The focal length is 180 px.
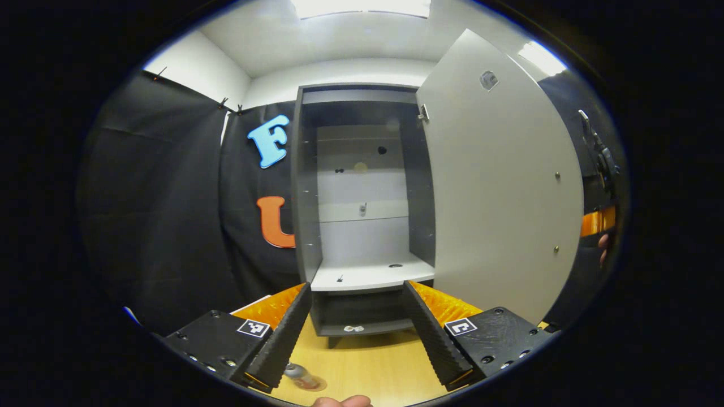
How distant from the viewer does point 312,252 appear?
1.621 feet

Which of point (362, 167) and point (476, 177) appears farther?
point (362, 167)

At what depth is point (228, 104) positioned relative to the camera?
30.43 inches

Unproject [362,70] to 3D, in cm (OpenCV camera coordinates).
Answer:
(0.9, -117.8, 101.7)

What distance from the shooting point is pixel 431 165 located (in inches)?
17.76

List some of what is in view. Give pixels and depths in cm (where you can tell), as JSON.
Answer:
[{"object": "light wooden table", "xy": [367, 367]}, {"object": "round brown coaster", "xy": [315, 385]}, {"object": "tall dark grey cabinet", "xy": [362, 186], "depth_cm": 69.0}]

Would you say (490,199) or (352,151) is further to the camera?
(352,151)

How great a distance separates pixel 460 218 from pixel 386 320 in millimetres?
425

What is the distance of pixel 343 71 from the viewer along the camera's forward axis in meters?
1.011

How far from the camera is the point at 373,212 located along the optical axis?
2.249ft

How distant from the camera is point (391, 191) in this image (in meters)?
0.696

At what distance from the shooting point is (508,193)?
20.1 centimetres

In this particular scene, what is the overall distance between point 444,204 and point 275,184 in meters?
0.794

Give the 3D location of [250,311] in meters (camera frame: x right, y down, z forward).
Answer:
(-0.070, 0.077, 0.080)

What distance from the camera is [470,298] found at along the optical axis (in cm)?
27.1

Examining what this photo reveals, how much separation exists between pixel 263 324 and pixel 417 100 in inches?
24.34

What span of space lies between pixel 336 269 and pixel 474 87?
64.3 centimetres

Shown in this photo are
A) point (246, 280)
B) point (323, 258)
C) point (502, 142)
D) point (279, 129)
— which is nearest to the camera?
point (502, 142)
